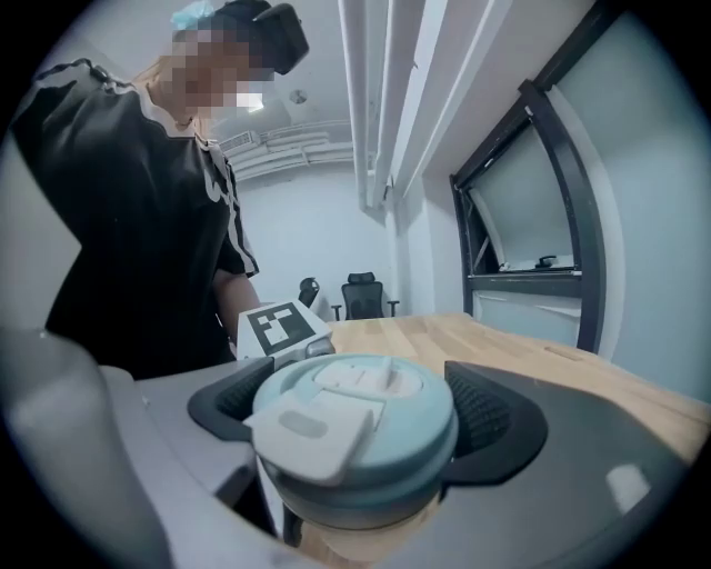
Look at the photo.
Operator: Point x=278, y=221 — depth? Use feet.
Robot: 7.6
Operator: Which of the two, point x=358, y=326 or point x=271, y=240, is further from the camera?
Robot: point x=271, y=240
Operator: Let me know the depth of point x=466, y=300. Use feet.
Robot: 3.9
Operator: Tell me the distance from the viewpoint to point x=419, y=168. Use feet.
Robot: 4.1
